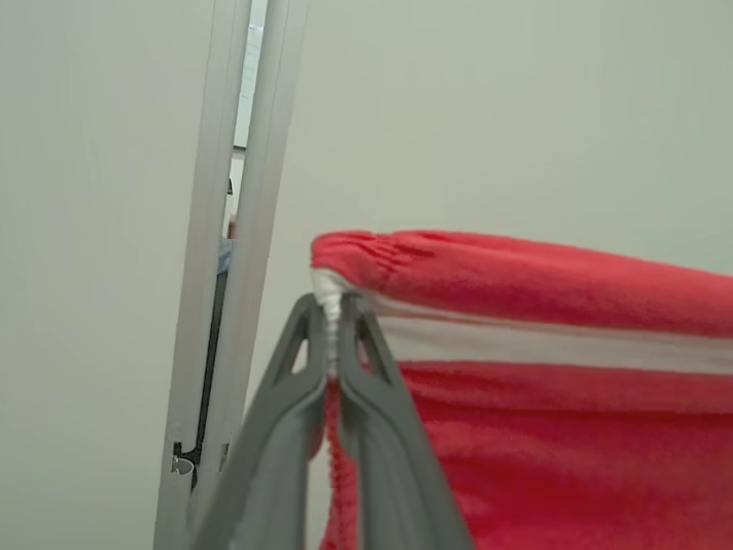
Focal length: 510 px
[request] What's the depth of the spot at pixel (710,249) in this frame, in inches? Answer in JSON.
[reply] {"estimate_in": 32.4}
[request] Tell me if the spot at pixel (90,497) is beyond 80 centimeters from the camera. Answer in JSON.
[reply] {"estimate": false}
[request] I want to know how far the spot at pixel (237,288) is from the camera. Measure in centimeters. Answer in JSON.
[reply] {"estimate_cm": 49.5}
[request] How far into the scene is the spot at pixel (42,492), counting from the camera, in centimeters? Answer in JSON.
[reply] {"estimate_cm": 45.5}
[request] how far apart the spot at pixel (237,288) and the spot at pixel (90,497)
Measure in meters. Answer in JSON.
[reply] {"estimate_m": 0.261}
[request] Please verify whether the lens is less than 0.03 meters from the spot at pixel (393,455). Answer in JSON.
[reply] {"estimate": false}
